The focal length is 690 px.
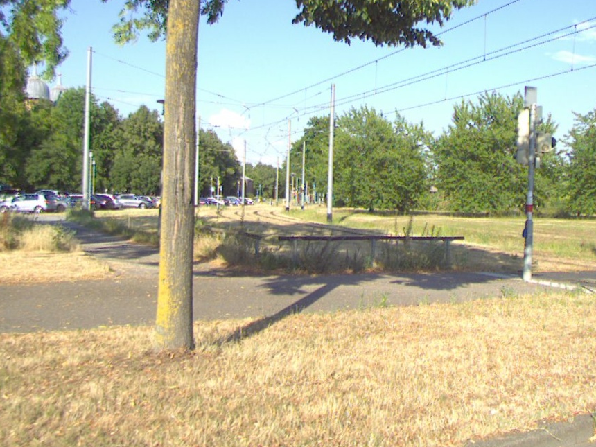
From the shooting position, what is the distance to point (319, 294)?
10684 mm

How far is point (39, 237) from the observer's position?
15.9 m

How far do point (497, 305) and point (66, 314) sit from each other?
5568 mm

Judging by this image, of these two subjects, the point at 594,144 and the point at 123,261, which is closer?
the point at 123,261

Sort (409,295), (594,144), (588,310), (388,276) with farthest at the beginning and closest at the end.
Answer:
1. (594,144)
2. (388,276)
3. (409,295)
4. (588,310)

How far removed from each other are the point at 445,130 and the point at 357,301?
147 ft

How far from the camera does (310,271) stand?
44.5ft

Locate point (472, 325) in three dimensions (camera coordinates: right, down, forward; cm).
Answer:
(203, 114, 791)

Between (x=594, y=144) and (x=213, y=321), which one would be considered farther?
(x=594, y=144)

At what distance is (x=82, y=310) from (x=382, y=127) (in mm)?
48182

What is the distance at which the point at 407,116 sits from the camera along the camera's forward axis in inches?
2238

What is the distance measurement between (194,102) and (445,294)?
259 inches

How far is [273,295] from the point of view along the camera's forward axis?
10.3 metres

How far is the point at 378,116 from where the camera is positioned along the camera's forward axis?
180 ft

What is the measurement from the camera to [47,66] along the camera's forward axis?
11110mm

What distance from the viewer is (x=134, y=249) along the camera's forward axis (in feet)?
56.8

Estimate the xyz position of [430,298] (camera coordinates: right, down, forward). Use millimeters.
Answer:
(1955, 1061, 10073)

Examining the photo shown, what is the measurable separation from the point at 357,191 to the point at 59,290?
44482mm

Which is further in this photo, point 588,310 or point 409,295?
point 409,295

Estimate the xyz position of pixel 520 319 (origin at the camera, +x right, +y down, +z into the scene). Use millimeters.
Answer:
(2725, 1125, 8267)

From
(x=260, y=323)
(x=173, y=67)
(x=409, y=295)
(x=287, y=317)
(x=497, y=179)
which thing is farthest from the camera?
(x=497, y=179)

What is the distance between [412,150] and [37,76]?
4383 cm

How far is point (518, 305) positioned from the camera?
9.29 meters
